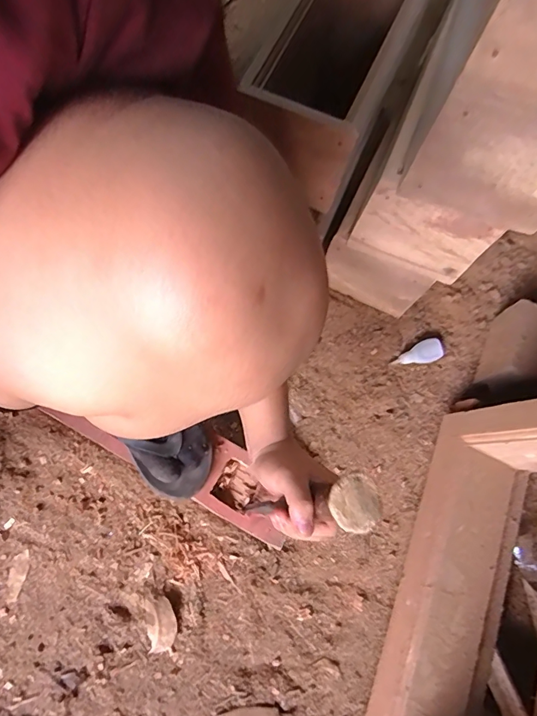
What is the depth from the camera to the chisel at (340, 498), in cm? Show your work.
Edge pixels: (247, 505), (374, 528)
Real size parallel to the image plane: about 13.9 cm
Size in pixels = sqrt((374 - 247)^2 + (528 - 505)^2) = 129 px
Focal length: about 430 px
Depth = focal length * real size / size in pixels = 430 * 13.9 / 129 = 46.3 cm
